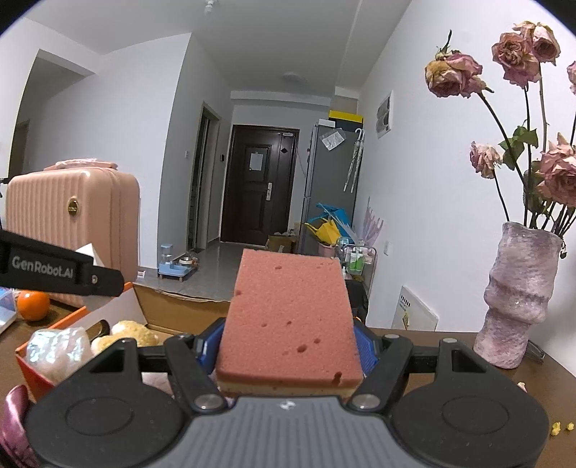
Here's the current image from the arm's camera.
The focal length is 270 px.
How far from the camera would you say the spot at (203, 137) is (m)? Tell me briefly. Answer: The camera sees the spot at (203, 137) at a depth of 3.37m.
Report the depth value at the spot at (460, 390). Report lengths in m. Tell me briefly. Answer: The distance between the lens and the spot at (460, 390) is 0.05m.
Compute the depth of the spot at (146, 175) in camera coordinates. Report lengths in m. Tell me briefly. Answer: The z-distance from the camera to the spot at (146, 175) is 2.33m.
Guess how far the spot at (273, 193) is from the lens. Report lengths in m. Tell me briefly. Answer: The spot at (273, 193) sits 4.53m from the camera.
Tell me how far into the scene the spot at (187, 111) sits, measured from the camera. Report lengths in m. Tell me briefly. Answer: The camera sees the spot at (187, 111) at a depth of 2.53m.
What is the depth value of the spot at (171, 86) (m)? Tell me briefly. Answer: Seen from the camera, the spot at (171, 86) lies at a depth of 2.11m.
